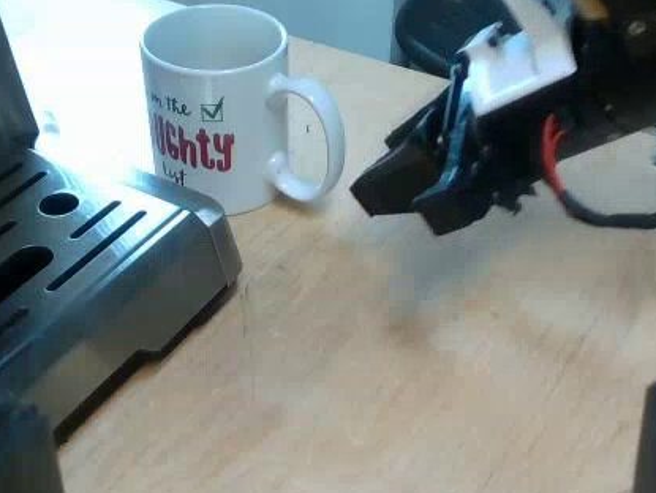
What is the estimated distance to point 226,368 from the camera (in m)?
0.456

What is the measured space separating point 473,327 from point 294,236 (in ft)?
0.385

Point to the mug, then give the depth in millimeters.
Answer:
(211, 106), 504 millimeters

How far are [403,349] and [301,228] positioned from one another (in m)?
0.109

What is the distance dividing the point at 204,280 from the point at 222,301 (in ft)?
0.110

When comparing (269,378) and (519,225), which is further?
(519,225)

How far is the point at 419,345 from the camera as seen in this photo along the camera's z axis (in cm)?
47.0

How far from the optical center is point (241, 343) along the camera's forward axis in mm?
470

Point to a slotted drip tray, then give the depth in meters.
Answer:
[45,256], 0.439 meters

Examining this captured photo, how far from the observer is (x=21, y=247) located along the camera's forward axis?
437mm

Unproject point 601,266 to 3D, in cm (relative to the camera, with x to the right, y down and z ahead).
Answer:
(14.8, 1.1, 51.9)

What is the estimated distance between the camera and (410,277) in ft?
1.677

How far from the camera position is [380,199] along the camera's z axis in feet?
1.486

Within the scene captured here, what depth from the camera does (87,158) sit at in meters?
0.495

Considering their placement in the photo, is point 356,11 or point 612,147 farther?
point 356,11

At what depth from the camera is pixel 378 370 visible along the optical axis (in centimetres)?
45.7

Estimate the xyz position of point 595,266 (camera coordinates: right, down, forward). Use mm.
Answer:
(144, 11, 519)

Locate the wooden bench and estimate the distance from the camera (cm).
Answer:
(440, 398), 44.3 cm

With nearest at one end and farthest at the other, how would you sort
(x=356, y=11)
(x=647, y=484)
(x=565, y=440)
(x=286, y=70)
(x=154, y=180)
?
(x=647, y=484) < (x=565, y=440) < (x=154, y=180) < (x=286, y=70) < (x=356, y=11)

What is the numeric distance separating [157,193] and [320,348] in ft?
0.362
